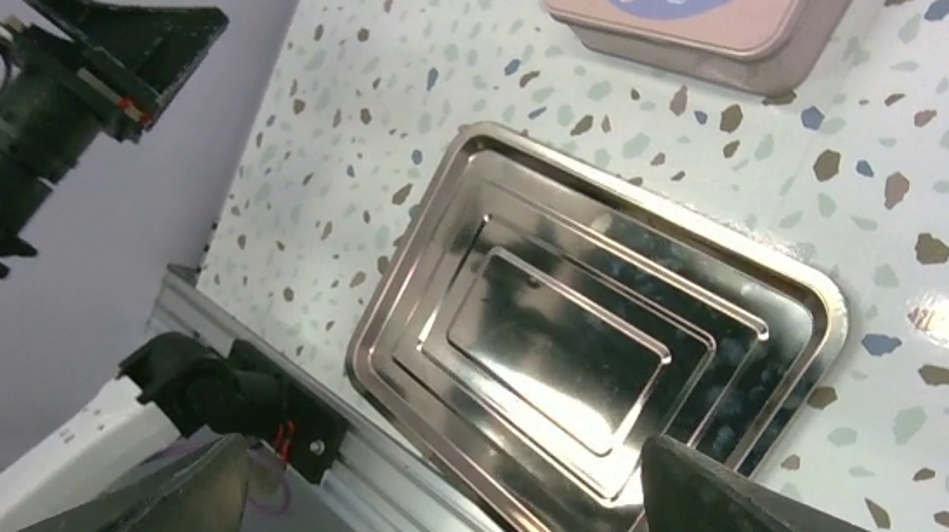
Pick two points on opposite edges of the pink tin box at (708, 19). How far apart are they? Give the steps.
Real size ≈ 17.4 cm
Edges: (557, 19), (838, 19)
Apparent size = 838 − 557 = 281 px
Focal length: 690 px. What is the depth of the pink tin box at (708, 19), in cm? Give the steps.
Distance from the camera = focal length × real size ÷ apparent size = 690 × 17.4 ÷ 281 = 42.7 cm
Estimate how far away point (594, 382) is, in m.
0.483
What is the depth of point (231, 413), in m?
0.608
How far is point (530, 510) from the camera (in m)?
0.502
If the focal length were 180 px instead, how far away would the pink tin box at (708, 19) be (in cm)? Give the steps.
Distance from the camera = focal length × real size ÷ apparent size = 180 × 17.4 ÷ 281 = 11.1 cm
